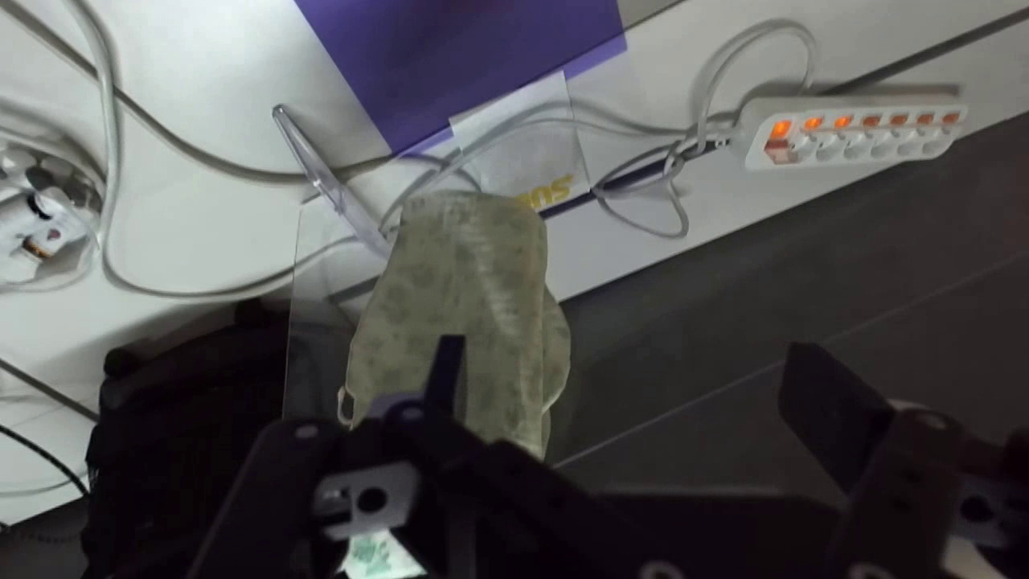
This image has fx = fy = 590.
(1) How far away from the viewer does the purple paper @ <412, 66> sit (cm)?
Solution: 54.6
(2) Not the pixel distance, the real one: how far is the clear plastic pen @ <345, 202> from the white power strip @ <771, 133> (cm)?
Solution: 47.0
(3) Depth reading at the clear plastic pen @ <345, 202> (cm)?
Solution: 58.7
